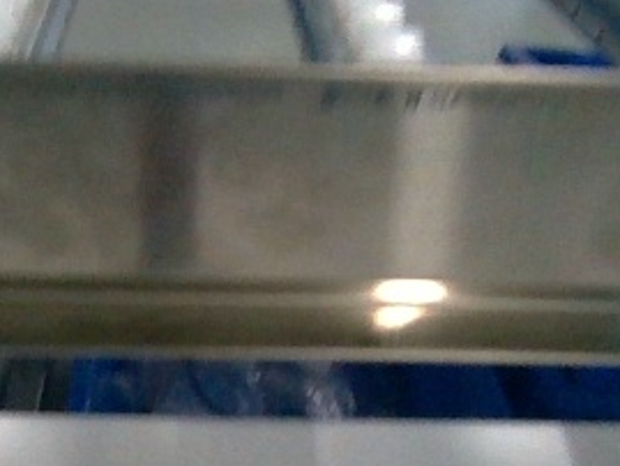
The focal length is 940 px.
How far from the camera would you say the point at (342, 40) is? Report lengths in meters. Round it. 0.40
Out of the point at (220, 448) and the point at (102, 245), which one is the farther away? point at (220, 448)
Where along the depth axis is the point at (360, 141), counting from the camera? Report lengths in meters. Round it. 0.26
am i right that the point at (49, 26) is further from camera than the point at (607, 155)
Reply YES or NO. YES.
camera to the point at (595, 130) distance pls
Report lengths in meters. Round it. 0.26
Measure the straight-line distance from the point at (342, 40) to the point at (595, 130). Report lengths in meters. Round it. 0.16
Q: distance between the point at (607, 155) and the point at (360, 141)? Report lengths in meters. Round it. 0.07
